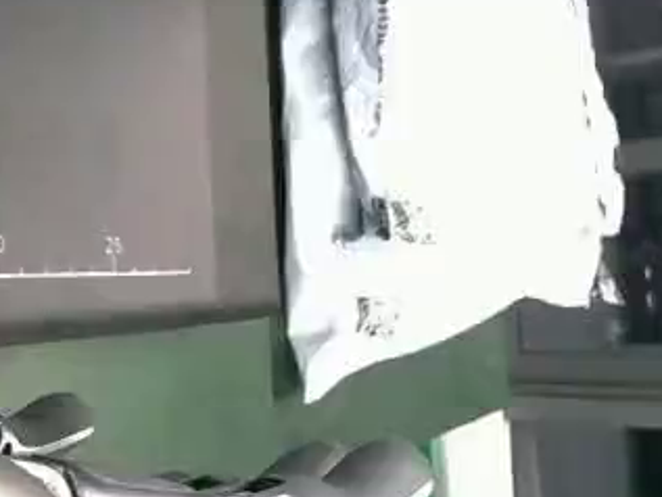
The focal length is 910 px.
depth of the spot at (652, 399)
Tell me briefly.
Approximately 238.4 cm.

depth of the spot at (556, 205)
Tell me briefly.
Approximately 52.6 cm.

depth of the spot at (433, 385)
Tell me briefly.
Approximately 59.3 cm.

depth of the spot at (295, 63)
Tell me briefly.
Approximately 42.8 cm.

